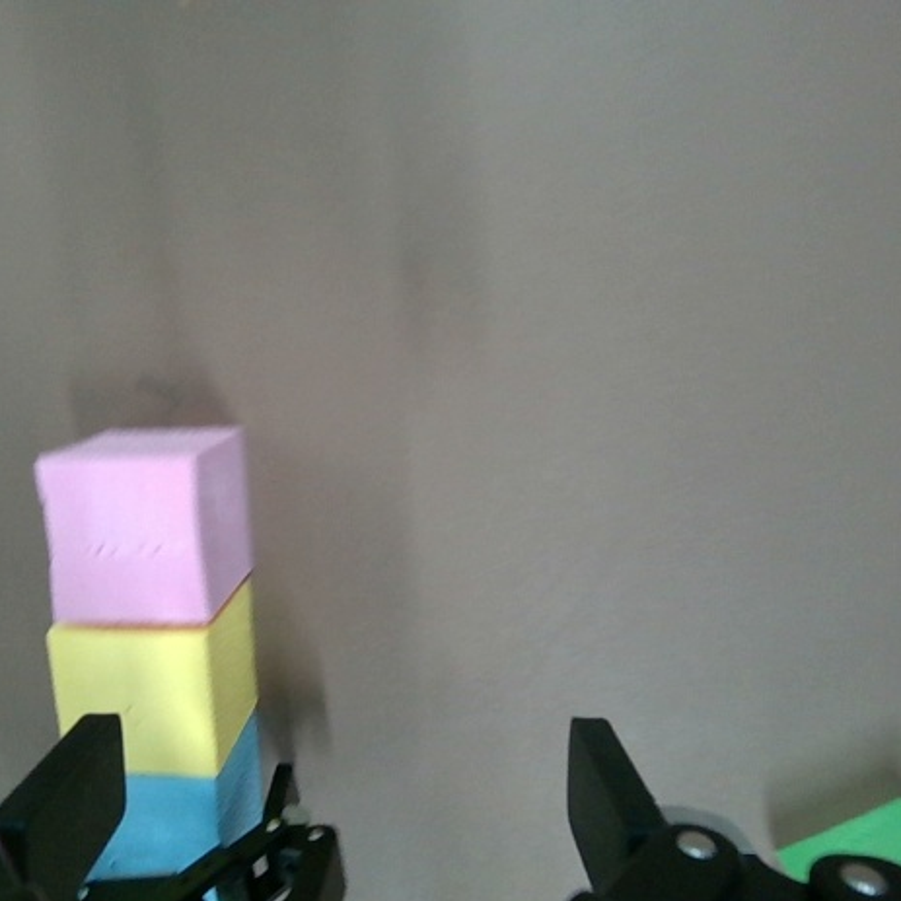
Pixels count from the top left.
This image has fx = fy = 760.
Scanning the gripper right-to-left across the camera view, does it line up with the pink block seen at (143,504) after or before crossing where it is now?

after

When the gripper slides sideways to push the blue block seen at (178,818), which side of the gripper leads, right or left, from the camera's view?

left

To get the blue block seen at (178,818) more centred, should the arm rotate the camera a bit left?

yes

